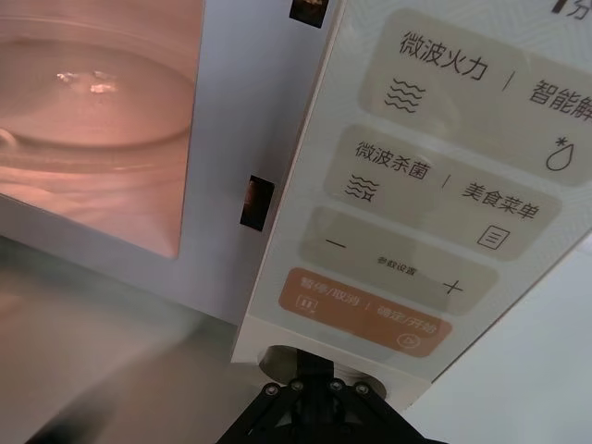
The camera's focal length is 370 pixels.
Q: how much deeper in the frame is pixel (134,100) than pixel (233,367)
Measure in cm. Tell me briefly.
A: The distance from the camera to pixel (134,100) exceeds that to pixel (233,367) by 8 centimeters.
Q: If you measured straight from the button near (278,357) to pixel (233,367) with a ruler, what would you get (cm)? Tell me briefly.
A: The button near (278,357) and pixel (233,367) sit about 4 centimeters from each other.
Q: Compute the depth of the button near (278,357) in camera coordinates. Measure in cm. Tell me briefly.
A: In this image, the depth of the button near (278,357) is roughly 17 centimeters.
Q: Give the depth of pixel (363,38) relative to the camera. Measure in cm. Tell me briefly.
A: The estimated depth of pixel (363,38) from the camera is 8 centimeters.
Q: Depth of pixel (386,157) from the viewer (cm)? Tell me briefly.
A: Relative to the camera, pixel (386,157) sits at a depth of 9 centimeters.
